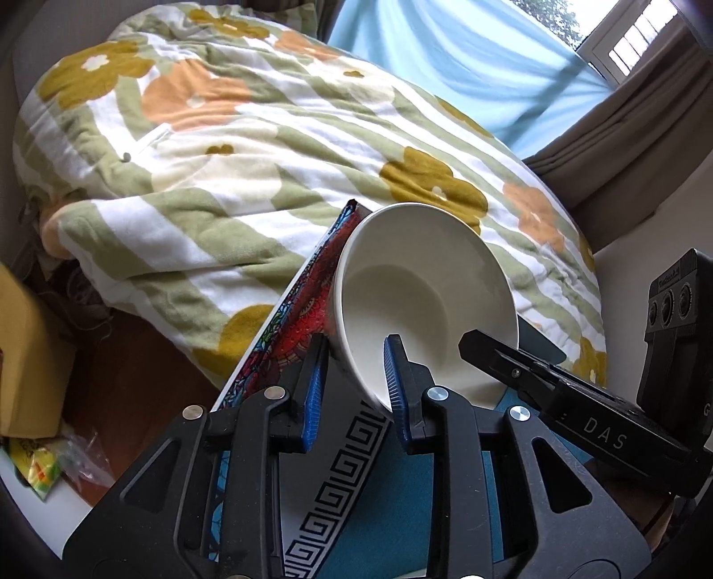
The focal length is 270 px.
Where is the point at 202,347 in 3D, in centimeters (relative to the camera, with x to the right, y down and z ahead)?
(-21.5, 10.1, 33.2)

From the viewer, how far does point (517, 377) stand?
108 millimetres

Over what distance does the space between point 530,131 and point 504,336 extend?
1.333 meters

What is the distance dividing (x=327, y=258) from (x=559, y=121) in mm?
1378

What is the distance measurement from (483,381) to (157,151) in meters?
0.580

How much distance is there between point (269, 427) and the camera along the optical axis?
6.6cm

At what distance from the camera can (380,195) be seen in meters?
0.506

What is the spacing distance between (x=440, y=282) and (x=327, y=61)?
0.856m

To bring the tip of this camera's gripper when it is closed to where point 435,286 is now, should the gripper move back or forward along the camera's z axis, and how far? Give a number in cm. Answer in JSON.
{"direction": "forward", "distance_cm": 3.9}

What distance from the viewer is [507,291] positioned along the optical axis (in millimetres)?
146

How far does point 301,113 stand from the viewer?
1.785ft

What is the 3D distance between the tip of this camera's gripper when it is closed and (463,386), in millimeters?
68

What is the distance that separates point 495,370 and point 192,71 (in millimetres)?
799

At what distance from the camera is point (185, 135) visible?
41.3 cm

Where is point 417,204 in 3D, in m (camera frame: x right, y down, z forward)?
(0.031, -0.037, 0.135)

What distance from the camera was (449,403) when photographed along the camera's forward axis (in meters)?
0.073

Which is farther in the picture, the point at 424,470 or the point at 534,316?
the point at 534,316

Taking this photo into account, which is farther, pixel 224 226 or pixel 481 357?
pixel 224 226

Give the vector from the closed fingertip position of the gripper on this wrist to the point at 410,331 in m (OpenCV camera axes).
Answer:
(0.033, 0.000, 0.034)

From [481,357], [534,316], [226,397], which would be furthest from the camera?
[534,316]

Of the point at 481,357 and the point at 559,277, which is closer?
the point at 481,357

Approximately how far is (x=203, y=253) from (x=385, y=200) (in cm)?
33.6

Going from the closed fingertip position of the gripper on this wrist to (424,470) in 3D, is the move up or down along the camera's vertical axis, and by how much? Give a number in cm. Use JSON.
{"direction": "down", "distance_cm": 10.7}

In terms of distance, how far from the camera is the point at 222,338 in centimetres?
33.6

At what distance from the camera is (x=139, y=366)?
643 millimetres

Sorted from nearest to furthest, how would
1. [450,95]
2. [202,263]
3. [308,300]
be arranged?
1. [308,300]
2. [202,263]
3. [450,95]

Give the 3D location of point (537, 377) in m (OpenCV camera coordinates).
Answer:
(0.076, 0.042, 0.091)
